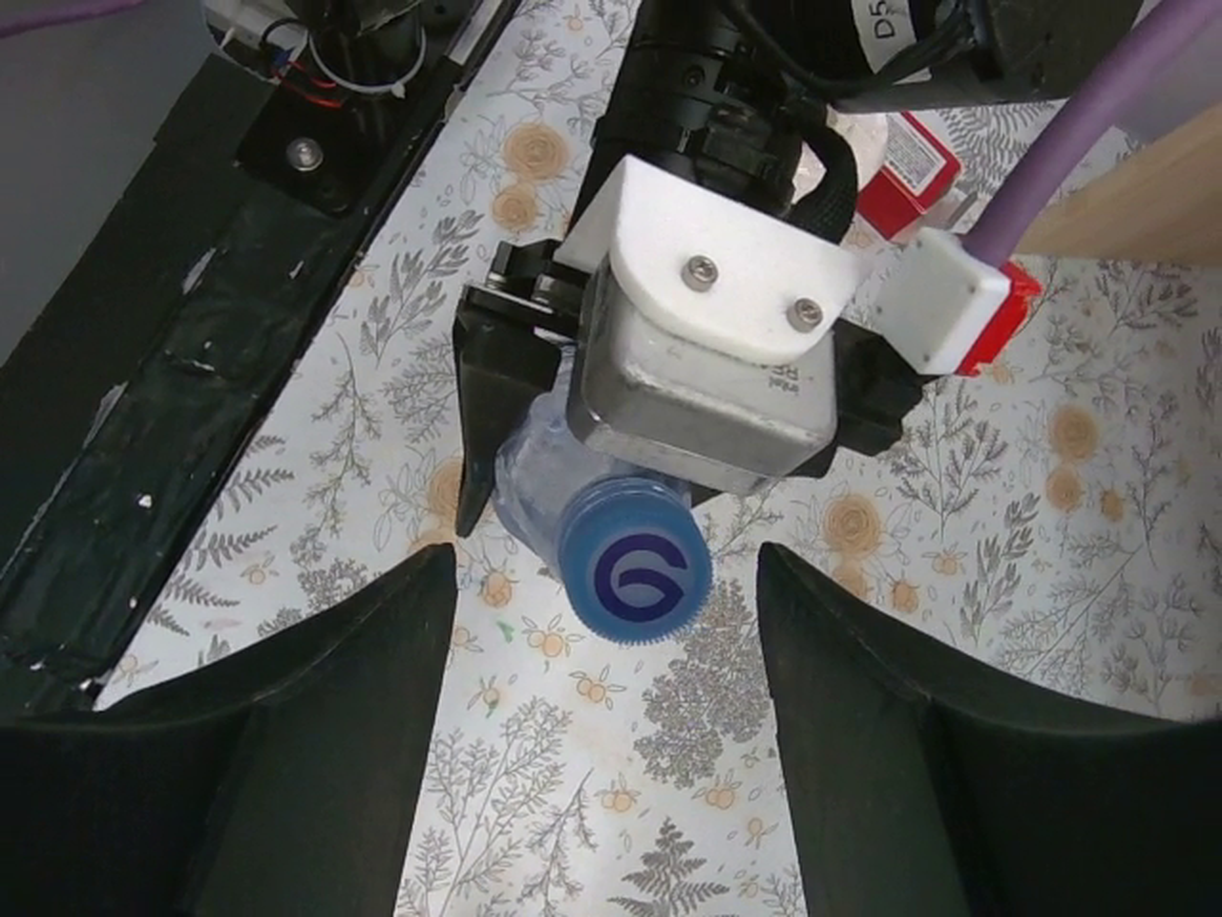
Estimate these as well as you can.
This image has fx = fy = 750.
distance the red box located at (919, 172) and the bottle located at (608, 524)
Report lengths in centimetres. A rough figure will do. Digits only. 42
Determine whether the blue cap located at (634, 558) is narrower than 1.3 centimetres. No
Is the bottle located at (608, 524) or the red box located at (919, 172) the nearer one? bottle
